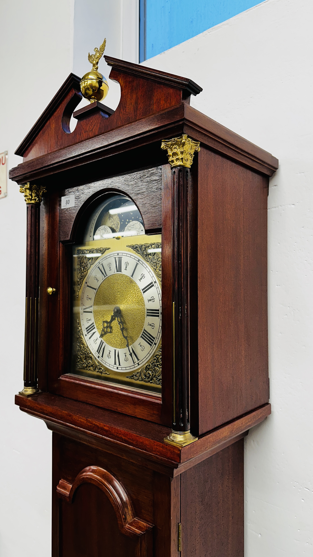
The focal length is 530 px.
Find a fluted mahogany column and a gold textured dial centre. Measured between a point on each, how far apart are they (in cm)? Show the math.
Fluted mahogany column: at (181, 286), depth ~ 85.0 cm
Gold textured dial centre: at (127, 306), depth ~ 98.8 cm
Gap across the image ~ 10.3 cm
Depth gap = 98.8 - 85.0 = 13.8 cm
Distance = sqrt(gap across the image**2 + depth gap**2) = sqrt(10.3**2 + 13.8**2) = 17.2 cm
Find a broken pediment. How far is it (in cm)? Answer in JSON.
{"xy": [100, 116], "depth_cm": 99.9}
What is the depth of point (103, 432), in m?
0.93
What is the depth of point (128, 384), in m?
0.98
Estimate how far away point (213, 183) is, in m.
0.92
